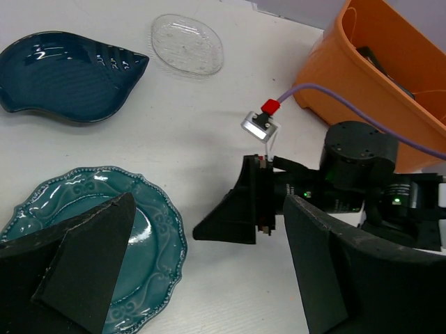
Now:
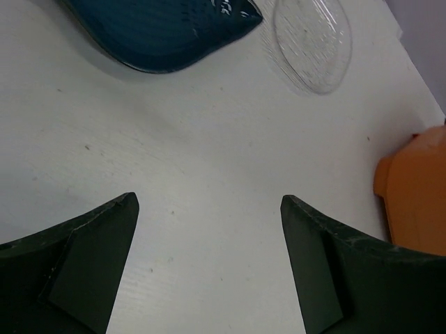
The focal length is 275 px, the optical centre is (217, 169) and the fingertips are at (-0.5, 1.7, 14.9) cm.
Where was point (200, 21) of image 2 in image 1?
[116, 80]
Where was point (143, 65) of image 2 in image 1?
[99, 117]
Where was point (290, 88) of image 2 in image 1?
[194, 82]
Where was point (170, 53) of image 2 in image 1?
[109, 104]
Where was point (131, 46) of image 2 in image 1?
[88, 113]
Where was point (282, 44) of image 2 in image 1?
[173, 62]
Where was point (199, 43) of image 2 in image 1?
[122, 91]
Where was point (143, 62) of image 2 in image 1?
[98, 116]
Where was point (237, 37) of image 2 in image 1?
[140, 75]
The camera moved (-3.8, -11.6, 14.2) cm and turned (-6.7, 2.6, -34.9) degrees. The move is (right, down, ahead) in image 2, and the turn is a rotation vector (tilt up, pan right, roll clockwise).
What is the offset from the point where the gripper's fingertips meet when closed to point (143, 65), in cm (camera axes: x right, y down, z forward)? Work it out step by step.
In image 1: (99, 117)
Lens distortion: small
With the camera's turn undone = (99, 117) rotated by (6.7, -2.6, 34.9) degrees = (144, 17)
Disparity in y = 17 - 65 = -48 px
Pixels from centre = 17 - 169 = -152 px
Depth = (focal length * move down - pixels from centre * move ahead) / disparity = (275 * (-11.6) - (-152) * 14.2) / (-48) = (-3190 - (-2158.4)) / (-48) = -1031.6 / (-48) = 21.5 cm
Right of the camera ≈ -5.9 cm
Down from the camera ≈ -8.3 cm
Offset = (right, down, depth) - fingertips = (-5.9, -8.3, 21.5) - (-0.5, 1.7, 14.9) = (-5.4, -10.0, 6.6) cm
Between the fingers? no
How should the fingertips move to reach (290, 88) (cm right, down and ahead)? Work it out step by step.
In image 1: (194, 82)
Lens distortion: small
With the camera's turn undone = (194, 82) rotated by (6.7, -2.6, 34.9) degrees = (247, 46)
Disparity in x = 247 - 290 = -43 px
Pixels from centre = 247 - 217 = 30 px
Depth = (focal length * move right - pixels from centre * move ahead) / disparity = (275 * (-3.8) - 30 * 14.2) / (-43) = (-1045 - 426) / (-43) = -1471 / (-43) = 34.2 cm
Right of the camera = (x - centre x) * depth / focal length = (290 - 217) * 34.2 / 275 = 9.1 cm
Down from the camera = (y - centre y) * depth / focal length = (88 - 169) * 34.2 / 275 = -10.1 cm
Offset = (right, down, depth) - fingertips = (9.1, -10.1, 34.2) - (-0.5, 1.7, 14.9) = (9.6, -11.8, 19.3) cm
Between the fingers? no
